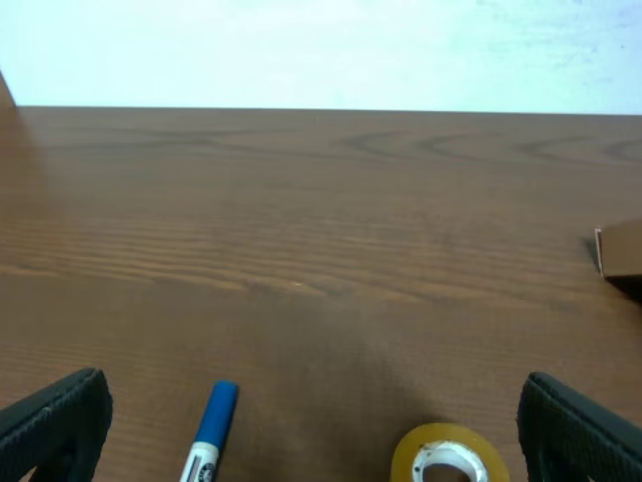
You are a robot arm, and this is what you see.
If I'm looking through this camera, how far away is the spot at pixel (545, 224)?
38.6 centimetres.
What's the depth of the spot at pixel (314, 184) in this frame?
44.8 centimetres.
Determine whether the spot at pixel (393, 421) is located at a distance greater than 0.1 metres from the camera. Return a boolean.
True
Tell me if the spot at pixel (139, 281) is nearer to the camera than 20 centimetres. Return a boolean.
False
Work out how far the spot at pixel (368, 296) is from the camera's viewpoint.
32.4 centimetres.
